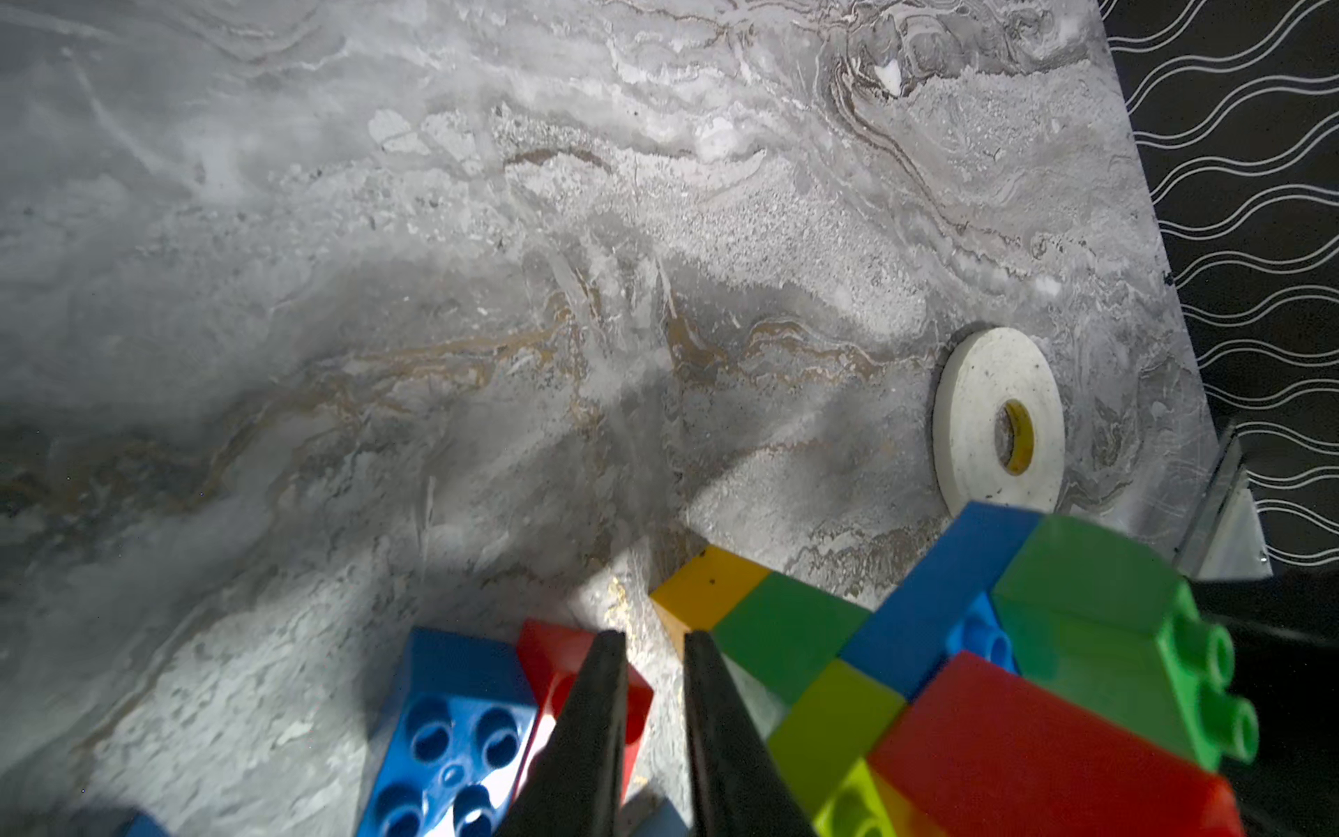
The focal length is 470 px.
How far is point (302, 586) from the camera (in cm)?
12.9
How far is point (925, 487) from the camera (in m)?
0.252
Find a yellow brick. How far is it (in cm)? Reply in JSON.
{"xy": [694, 600], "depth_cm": 16.5}
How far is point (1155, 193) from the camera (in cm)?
44.3
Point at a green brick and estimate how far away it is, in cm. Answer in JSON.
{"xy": [788, 629], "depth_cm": 13.6}
